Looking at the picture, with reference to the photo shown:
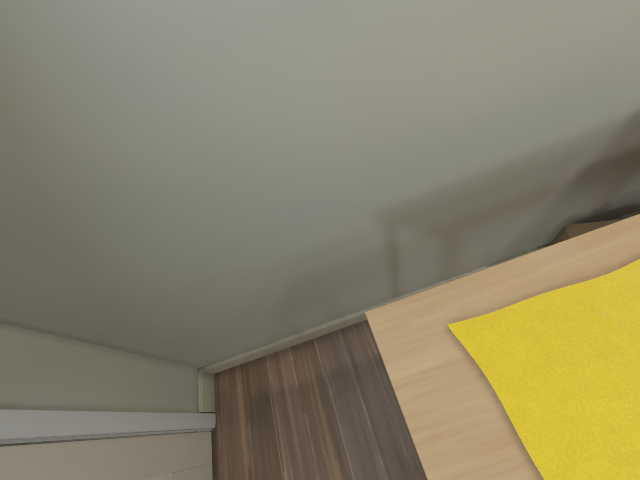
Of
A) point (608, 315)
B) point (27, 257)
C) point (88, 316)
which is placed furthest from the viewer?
point (88, 316)

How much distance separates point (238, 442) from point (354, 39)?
1329mm

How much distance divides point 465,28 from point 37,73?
515mm

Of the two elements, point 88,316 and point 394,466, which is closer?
point 88,316

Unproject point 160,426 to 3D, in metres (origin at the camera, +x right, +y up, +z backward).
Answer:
(-0.508, -0.594, -0.894)

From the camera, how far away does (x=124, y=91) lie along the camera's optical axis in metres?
0.334

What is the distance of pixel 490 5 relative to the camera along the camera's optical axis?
36.3 cm

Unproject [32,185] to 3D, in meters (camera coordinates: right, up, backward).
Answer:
(-0.403, 0.076, -0.394)

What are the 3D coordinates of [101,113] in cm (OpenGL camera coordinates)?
(-26.9, 15.6, -34.6)

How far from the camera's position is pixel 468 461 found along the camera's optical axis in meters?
0.313

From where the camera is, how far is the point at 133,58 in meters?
0.311

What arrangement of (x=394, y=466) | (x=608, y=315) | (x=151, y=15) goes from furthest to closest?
1. (x=394, y=466)
2. (x=608, y=315)
3. (x=151, y=15)

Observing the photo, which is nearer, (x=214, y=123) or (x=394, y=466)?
(x=214, y=123)

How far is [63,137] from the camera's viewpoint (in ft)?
1.167

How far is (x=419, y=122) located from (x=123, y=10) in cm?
41.8

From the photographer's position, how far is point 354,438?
100.7cm

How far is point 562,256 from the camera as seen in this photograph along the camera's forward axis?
0.399 meters

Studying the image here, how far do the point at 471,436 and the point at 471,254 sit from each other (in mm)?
774

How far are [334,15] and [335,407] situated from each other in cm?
117.1

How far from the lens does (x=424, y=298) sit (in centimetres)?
41.7

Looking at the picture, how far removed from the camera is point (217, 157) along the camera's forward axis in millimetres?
434

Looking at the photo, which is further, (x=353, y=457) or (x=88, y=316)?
(x=353, y=457)

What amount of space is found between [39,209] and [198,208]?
0.727 feet
